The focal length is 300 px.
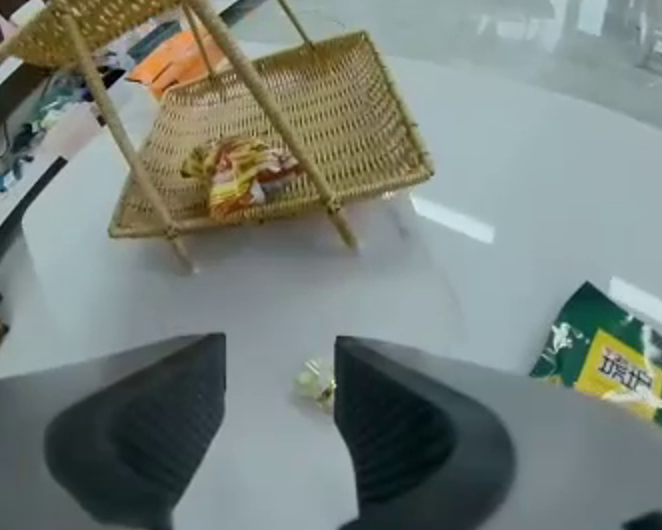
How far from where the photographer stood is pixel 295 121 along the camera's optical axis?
0.27 metres

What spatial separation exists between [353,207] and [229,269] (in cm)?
11.8

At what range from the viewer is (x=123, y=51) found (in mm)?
942

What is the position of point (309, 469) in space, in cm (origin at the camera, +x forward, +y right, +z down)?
(18.6, -1.0, 13.3)

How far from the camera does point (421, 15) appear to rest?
3.416 ft

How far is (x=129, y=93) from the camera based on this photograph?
2.996 ft

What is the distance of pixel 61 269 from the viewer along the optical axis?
0.955 ft

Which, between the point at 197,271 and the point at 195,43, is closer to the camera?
the point at 197,271

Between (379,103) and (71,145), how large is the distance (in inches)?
55.05

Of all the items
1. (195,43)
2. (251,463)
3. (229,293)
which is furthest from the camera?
(195,43)

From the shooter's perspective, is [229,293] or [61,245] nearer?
[229,293]

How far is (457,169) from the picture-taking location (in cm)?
24.3

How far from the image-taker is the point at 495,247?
0.706ft

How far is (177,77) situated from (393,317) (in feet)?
1.31

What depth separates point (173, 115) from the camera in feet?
0.95

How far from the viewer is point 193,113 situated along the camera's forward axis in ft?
1.02

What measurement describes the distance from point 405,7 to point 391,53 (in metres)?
0.43

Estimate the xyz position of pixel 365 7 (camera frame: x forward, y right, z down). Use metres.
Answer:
(1.153, 0.221, -1.250)

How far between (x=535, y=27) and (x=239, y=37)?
4.788 feet

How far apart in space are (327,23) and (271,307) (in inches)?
58.94

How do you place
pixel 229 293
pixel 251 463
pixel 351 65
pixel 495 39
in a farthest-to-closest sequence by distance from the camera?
1. pixel 495 39
2. pixel 351 65
3. pixel 229 293
4. pixel 251 463

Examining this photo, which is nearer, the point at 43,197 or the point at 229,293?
the point at 229,293

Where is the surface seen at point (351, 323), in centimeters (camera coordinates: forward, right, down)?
(21.6, 1.4, 4.1)
